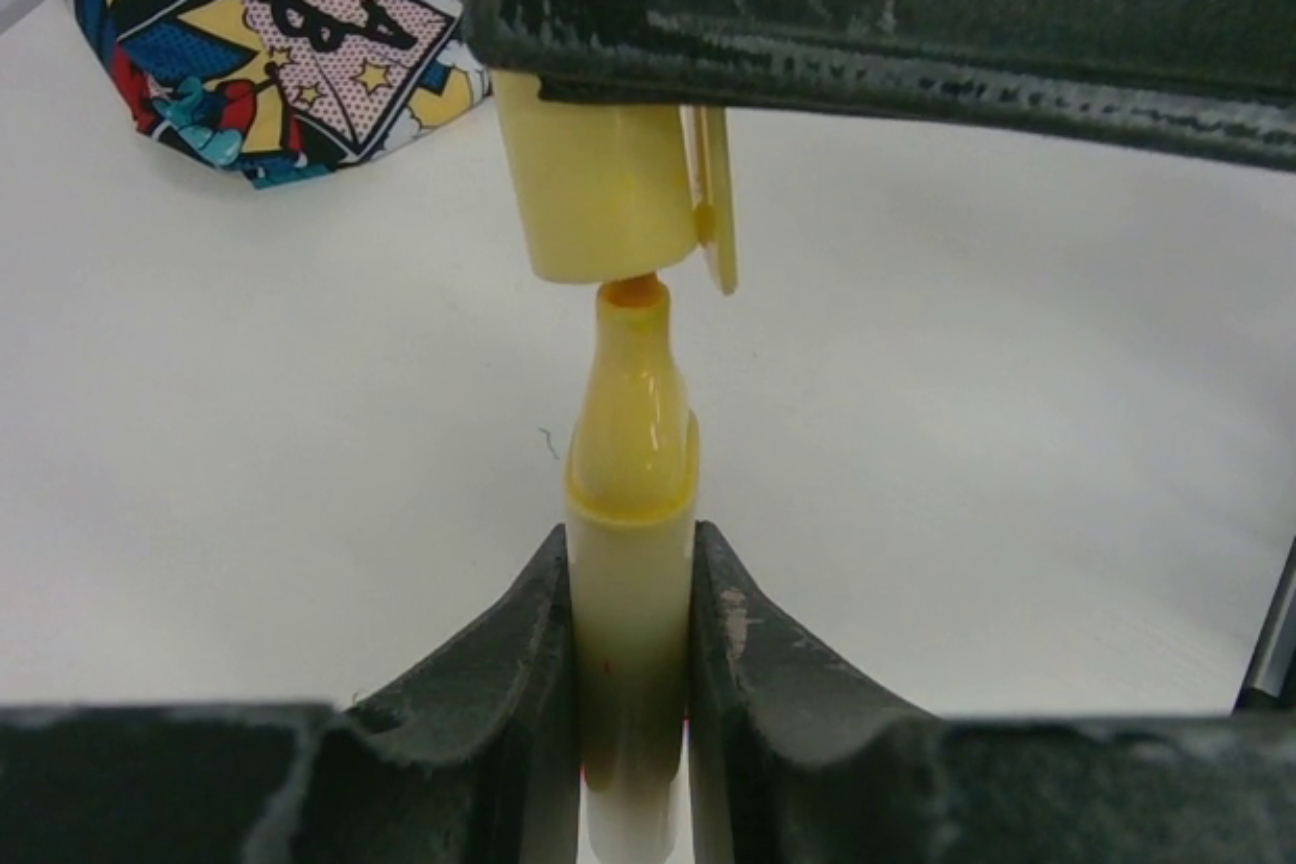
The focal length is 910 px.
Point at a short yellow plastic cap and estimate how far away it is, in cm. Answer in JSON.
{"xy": [606, 184], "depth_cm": 6.8}
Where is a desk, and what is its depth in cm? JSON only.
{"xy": [63, 445], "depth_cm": 39.8}
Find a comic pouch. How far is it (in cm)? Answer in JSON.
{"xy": [274, 28], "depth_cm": 45.1}
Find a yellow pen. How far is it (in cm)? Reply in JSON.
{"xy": [637, 424], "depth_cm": 9.1}
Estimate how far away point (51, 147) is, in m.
0.463
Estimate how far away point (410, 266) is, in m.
0.442
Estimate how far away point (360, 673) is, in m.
0.366
